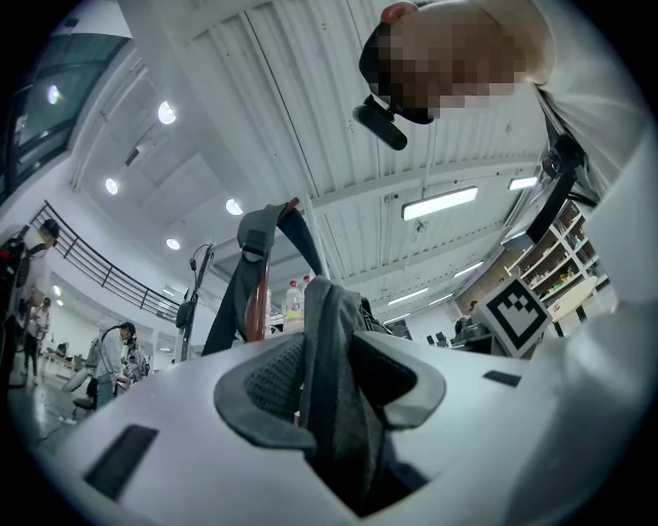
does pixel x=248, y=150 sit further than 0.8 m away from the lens Yes
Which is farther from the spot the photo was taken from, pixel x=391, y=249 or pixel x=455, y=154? Pixel x=391, y=249
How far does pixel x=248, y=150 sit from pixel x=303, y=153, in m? 0.48 m
